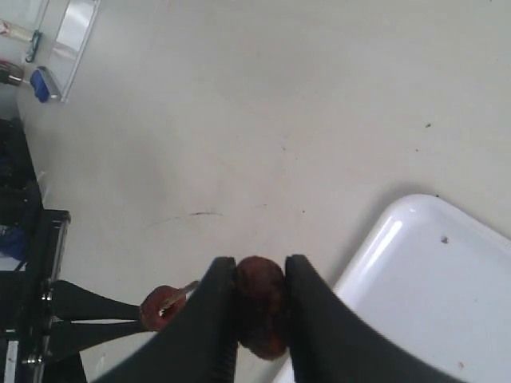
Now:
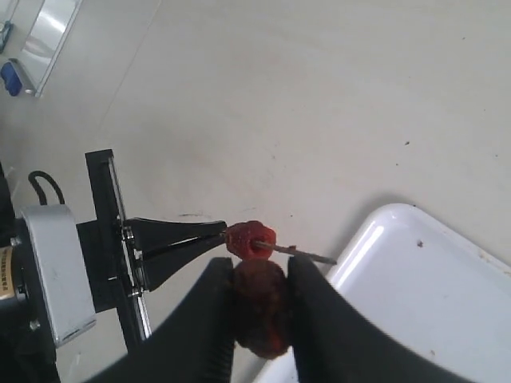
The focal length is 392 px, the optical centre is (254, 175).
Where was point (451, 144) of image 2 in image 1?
[478, 124]
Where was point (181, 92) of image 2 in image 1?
[192, 87]
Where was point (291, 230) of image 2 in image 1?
[303, 228]
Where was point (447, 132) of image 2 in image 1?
[473, 110]
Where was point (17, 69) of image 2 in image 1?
[44, 76]
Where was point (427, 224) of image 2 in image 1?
[452, 217]
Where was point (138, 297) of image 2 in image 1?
moved
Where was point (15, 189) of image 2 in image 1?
[46, 192]
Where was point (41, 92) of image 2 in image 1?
[66, 96]
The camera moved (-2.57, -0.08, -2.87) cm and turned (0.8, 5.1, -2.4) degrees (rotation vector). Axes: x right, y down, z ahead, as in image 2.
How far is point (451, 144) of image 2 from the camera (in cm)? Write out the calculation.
Match in image 1: (478, 124)
Lens distortion: small
Corrected for the turn = (478, 124) rotated by (-0.8, -5.1, 2.4) degrees = (435, 140)
Parallax in x = 435 - 451 = -16 px
Pixels from centre = 435 - 254 = 181 px
Depth = (focal length * move right - pixels from centre * move ahead) / parallax = (392 * (-2.57) - 181 * (-2.87)) / (-16) = (-1007.44 - (-519.47)) / (-16) = -487.97 / (-16) = 30.5 cm
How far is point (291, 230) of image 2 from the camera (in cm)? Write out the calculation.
Match in image 1: (303, 228)
Lens distortion: small
Corrected for the turn = (303, 228) rotated by (-0.8, -5.1, 2.4) degrees = (266, 234)
Parallax in x = 266 - 291 = -25 px
Pixels from centre = 266 - 254 = 12 px
Depth = (focal length * move right - pixels from centre * move ahead) / parallax = (392 * (-2.57) - 12 * (-2.87)) / (-25) = (-1007.44 - (-34.44)) / (-25) = -973 / (-25) = 38.9 cm
